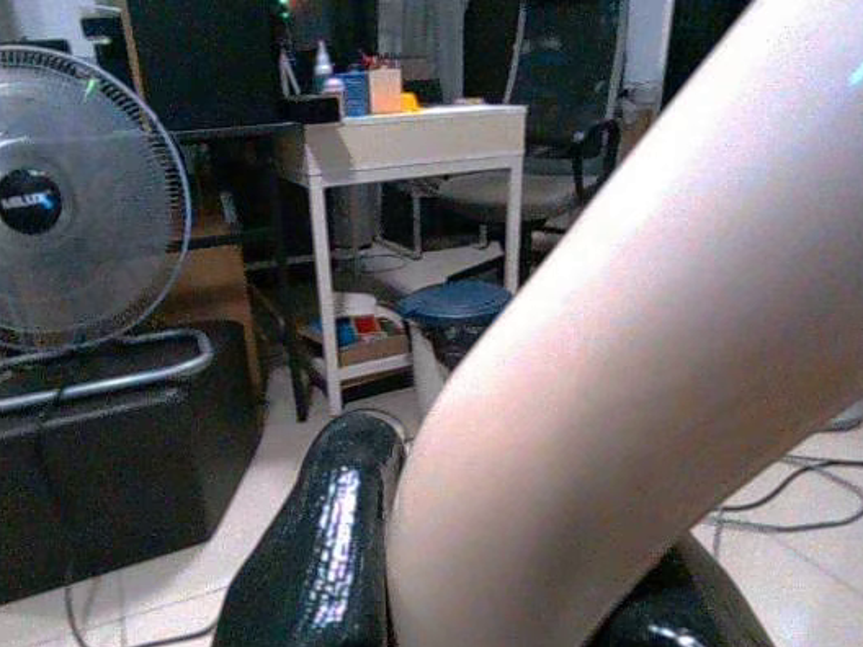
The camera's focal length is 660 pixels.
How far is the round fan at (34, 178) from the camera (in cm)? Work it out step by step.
True span ≈ 42.8 cm
Edge pixels: (16, 46), (58, 347)
Span in the image = √((58 − 16)² + (347 − 46)²) = 304 px
Depth = focal length × true span ÷ span in the image = 660 × 42.8 ÷ 304 = 92.9 cm
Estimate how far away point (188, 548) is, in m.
1.10
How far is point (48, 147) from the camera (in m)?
0.93
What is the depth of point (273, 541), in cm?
6.3
